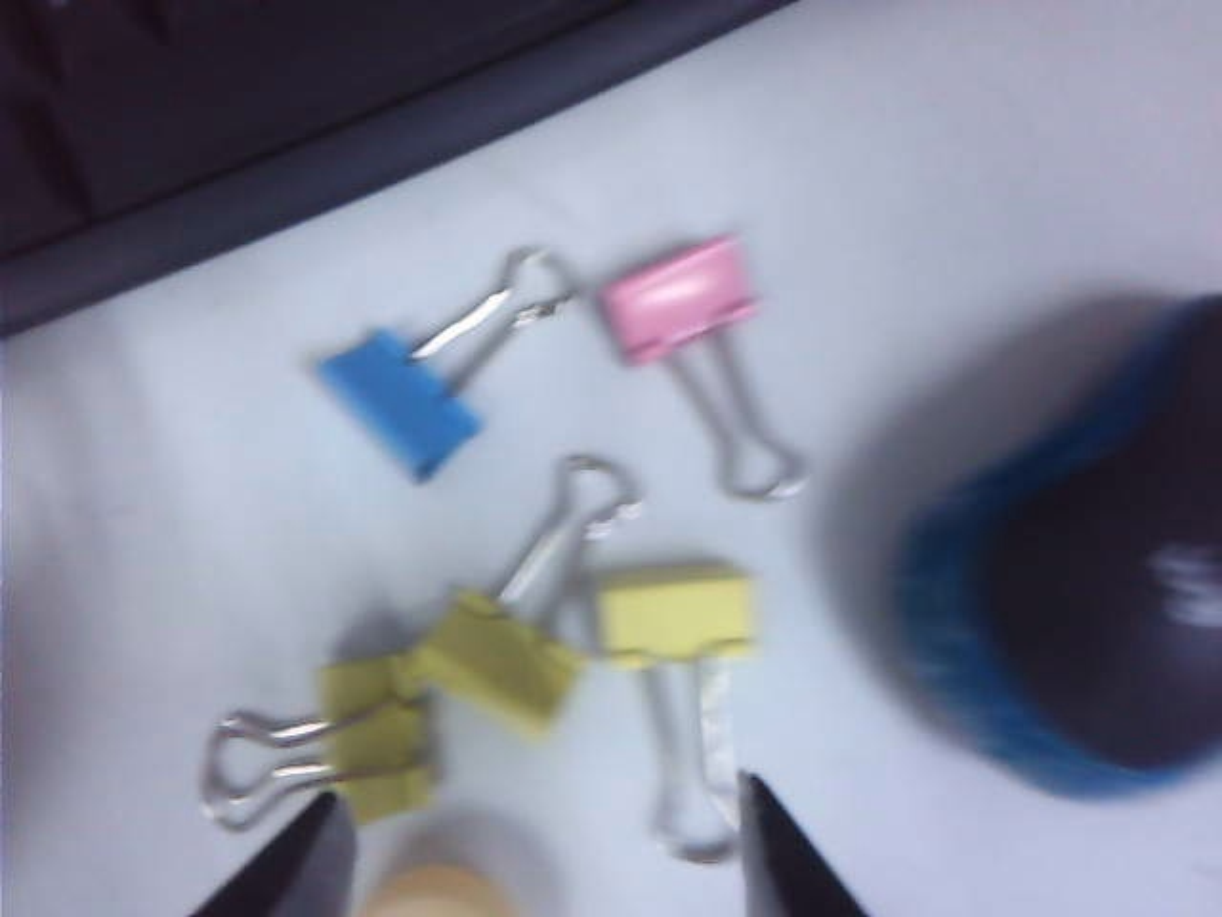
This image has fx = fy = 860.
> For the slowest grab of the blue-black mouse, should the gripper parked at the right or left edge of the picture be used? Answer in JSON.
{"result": "left"}
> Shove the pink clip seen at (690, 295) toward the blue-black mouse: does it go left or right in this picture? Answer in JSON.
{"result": "right"}
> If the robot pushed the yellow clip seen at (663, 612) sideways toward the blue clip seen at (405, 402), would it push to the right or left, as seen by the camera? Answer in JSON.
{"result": "left"}
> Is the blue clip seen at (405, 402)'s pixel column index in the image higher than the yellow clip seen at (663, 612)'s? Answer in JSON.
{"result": "no"}
